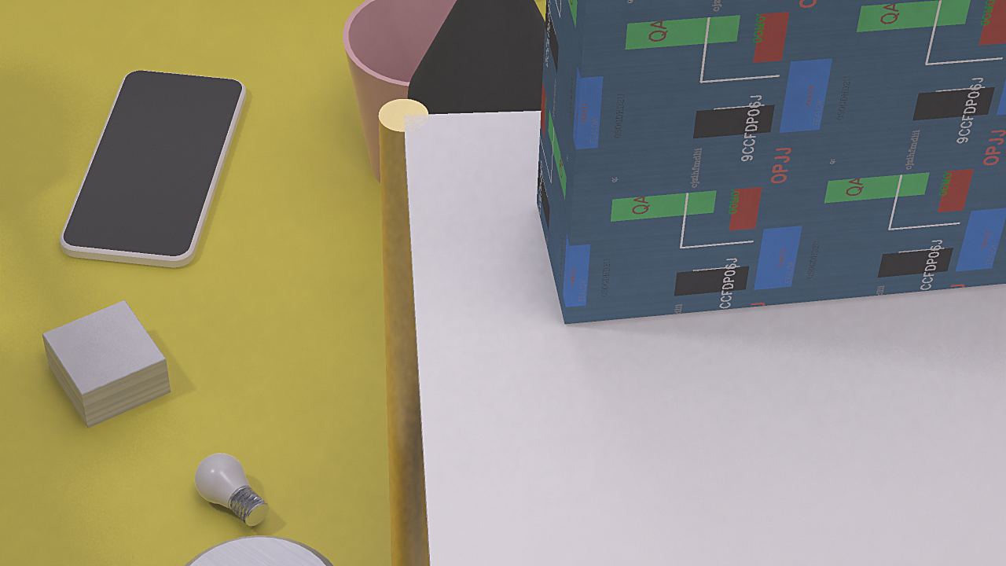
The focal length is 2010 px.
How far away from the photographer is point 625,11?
0.543 m

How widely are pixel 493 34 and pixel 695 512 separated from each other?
31.6cm

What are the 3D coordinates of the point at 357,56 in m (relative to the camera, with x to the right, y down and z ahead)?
(-0.079, -0.122, 1.082)

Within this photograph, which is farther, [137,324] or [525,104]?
[137,324]

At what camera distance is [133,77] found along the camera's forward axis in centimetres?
116.2

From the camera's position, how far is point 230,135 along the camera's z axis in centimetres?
113.1

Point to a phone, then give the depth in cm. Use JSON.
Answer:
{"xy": [155, 170], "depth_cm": 110.7}

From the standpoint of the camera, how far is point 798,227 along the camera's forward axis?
614 mm

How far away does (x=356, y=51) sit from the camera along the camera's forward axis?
1.080m

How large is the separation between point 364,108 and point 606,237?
1.590ft

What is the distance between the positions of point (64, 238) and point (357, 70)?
0.594 ft

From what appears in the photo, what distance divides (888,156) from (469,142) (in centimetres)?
15.7

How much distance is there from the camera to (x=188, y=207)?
1087 mm

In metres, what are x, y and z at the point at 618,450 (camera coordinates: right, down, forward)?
(0.034, 0.050, 0.596)

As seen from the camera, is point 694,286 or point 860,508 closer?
point 860,508

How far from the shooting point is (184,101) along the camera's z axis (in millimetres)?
1149

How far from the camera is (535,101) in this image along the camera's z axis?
85.6 centimetres

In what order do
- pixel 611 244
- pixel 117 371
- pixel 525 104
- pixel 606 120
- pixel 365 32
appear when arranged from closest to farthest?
pixel 606 120, pixel 611 244, pixel 525 104, pixel 117 371, pixel 365 32
